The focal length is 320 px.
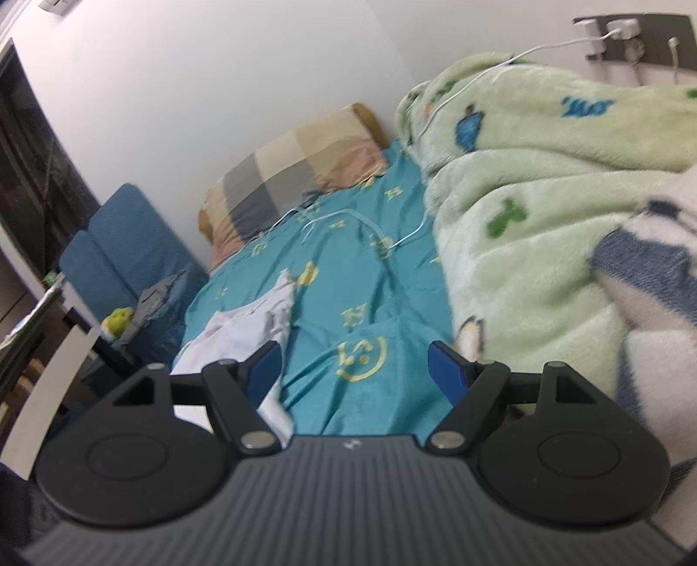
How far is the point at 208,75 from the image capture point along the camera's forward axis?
3.581ft

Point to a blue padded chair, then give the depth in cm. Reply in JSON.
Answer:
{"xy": [126, 248], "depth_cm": 128.3}

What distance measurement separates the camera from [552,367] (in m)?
0.08

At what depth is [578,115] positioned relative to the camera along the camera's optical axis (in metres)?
0.21

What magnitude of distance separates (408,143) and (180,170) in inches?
40.68

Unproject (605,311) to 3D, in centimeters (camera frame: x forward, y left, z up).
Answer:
(13.3, -13.4, -2.2)

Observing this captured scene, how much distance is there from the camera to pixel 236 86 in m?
1.14

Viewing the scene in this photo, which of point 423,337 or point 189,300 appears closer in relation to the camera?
point 423,337

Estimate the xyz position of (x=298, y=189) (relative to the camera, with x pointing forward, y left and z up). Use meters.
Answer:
(1.059, 0.185, 0.273)

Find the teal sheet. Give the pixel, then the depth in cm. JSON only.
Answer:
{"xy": [370, 304], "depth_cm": 49.0}

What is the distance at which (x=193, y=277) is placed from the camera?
4.233ft

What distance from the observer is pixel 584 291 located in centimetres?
15.2

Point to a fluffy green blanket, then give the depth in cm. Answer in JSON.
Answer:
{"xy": [536, 217], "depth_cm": 21.4}

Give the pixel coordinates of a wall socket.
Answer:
(631, 34)

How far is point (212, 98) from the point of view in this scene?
1141 mm

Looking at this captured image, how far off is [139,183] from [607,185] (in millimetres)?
1641

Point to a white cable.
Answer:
[508, 62]

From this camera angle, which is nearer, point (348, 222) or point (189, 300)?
point (348, 222)

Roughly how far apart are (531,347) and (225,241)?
3.671 ft

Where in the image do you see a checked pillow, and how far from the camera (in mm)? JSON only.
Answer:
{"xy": [296, 178], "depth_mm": 1071}

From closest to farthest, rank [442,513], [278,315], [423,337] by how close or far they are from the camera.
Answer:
[442,513], [423,337], [278,315]

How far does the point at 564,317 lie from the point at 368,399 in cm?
25.5

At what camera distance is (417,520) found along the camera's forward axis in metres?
0.04
